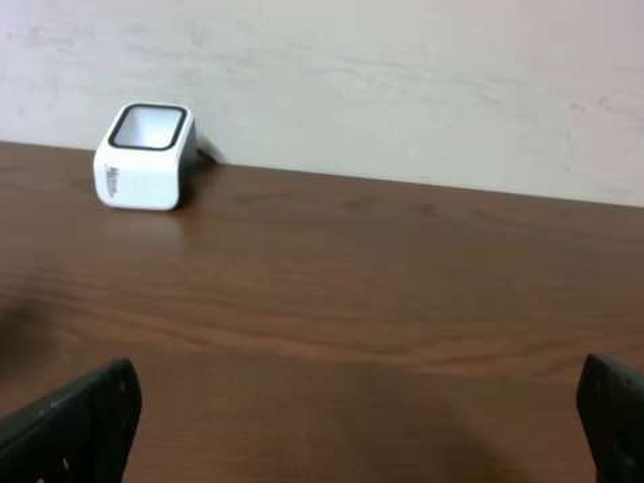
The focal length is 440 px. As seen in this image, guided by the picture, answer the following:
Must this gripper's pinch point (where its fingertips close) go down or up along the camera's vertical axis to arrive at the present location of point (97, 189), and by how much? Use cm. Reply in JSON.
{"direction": "up", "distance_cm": 8.9}

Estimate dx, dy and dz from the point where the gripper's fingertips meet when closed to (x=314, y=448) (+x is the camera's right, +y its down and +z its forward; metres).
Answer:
(-0.010, 0.088, 0.163)

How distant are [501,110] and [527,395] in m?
0.377

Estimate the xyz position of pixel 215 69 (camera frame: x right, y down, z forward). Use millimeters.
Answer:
(-132, -216, 552)

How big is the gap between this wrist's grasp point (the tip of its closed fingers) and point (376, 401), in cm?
20.8

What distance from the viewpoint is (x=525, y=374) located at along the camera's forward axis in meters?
0.312

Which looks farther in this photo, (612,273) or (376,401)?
(612,273)

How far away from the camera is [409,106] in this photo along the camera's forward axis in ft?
1.804

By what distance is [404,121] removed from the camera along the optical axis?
56.1 centimetres

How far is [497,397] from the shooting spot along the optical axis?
0.967ft

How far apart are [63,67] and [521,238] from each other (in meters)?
0.602

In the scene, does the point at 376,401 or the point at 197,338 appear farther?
the point at 197,338

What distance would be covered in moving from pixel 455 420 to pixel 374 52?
424 mm

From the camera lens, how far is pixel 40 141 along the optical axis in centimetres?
62.4

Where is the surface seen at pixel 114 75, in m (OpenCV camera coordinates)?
(-0.262, -0.211, 0.568)

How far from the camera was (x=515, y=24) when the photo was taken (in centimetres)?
49.1

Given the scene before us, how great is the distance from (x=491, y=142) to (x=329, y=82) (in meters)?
0.227

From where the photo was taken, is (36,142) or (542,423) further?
(36,142)

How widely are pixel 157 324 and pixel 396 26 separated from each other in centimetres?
41.6

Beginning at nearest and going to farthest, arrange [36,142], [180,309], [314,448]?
[314,448]
[180,309]
[36,142]

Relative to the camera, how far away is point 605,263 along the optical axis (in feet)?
1.484

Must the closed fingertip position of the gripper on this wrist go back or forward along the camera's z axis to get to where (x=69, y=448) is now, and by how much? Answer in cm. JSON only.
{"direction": "back", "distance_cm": 2.1}

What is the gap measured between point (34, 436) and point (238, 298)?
0.305m

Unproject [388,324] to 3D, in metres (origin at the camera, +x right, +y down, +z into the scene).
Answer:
(0.055, 0.067, 0.353)

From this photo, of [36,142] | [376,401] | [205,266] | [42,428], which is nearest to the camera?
[42,428]

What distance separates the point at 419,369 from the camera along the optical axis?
31.3cm

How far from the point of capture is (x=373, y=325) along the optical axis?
1.156ft
